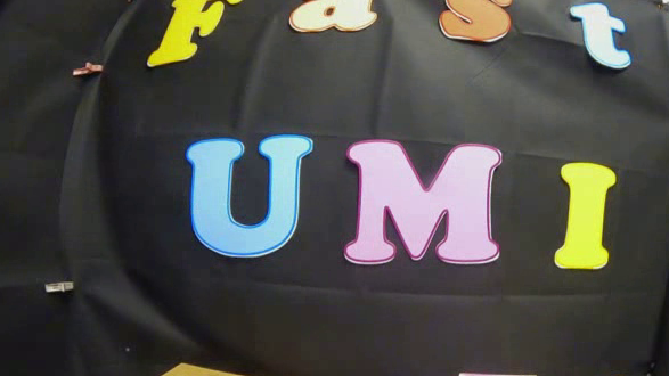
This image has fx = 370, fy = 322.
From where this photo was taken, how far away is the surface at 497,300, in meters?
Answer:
0.769 meters.
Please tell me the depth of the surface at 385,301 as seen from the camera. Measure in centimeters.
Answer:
Around 82.0 centimeters.
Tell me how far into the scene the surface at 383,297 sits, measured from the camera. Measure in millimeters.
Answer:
It's 822 millimeters away.
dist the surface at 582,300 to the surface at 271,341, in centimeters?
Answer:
~80.0 centimeters
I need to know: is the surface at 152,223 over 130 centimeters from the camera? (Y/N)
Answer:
N
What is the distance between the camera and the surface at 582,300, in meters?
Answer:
Maybe 0.726 meters.
